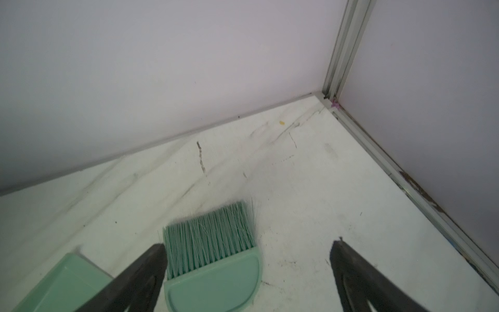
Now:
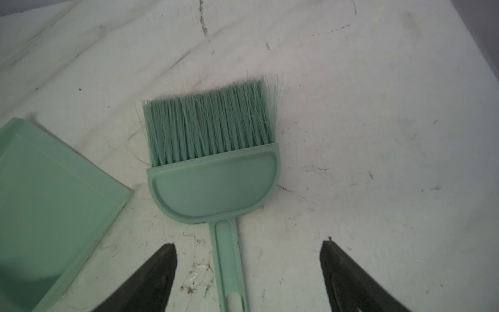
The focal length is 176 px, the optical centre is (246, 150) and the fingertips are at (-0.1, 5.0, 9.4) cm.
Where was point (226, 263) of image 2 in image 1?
out of view
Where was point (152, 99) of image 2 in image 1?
[168, 224]
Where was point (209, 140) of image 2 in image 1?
[209, 251]
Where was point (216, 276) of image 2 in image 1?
out of view
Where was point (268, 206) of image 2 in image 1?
[256, 301]
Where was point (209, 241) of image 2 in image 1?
out of view
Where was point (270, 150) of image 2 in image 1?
[253, 253]
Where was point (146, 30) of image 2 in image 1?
[165, 173]
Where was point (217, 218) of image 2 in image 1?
out of view
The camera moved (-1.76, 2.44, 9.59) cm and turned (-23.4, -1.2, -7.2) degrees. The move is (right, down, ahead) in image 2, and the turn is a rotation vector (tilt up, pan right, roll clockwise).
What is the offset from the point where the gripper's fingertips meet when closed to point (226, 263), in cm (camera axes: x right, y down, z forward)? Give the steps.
In image 1: out of view, so can't triangulate
Estimated depth ≈ 14.6 cm
Right of the camera ≈ -1.7 cm
Down from the camera ≈ 8.8 cm
Offset = (right, down, depth) - fingertips = (-1.7, 8.8, 14.6) - (-0.1, 5.0, 9.4) = (-1.6, 3.8, 5.2) cm
Between the fingers? no
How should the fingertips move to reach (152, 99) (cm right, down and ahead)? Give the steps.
In image 1: (168, 224)
Lens distortion: small, but non-square pixels can throw off triangulation
Estimated depth ≈ 18.4 cm
Right of the camera ≈ -9.9 cm
Down from the camera ≈ -5.0 cm
Offset = (right, down, depth) - fingertips = (-9.9, -5.0, 18.4) - (-0.1, 5.0, 9.4) = (-9.8, -10.0, 9.0) cm
Between the fingers? no
